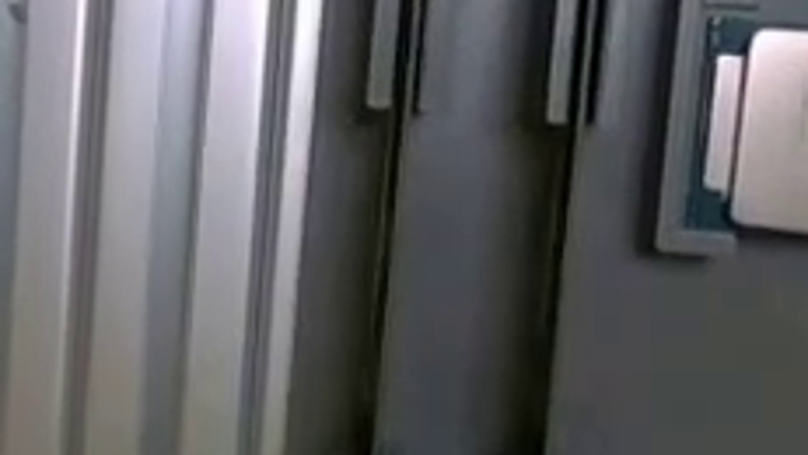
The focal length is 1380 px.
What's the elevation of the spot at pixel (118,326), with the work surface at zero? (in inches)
Its height is 0.0 in.

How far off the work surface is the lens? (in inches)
It's 12.0 in up.

